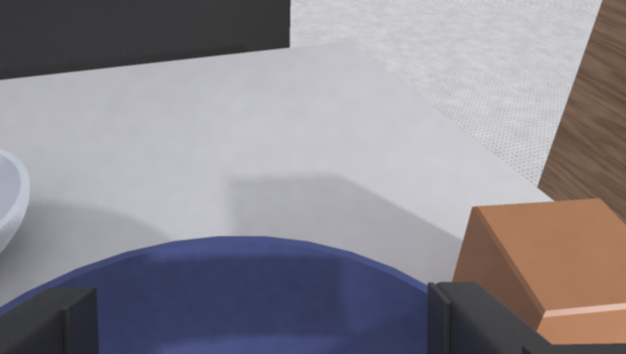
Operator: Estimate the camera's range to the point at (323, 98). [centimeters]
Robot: 36.2cm
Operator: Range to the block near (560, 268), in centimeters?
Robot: 16.1cm
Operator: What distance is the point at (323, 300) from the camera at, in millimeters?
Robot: 169mm
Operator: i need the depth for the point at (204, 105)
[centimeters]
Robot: 34.6cm
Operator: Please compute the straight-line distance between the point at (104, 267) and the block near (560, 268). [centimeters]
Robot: 13.8cm
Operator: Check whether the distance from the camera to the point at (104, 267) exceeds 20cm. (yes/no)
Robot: no
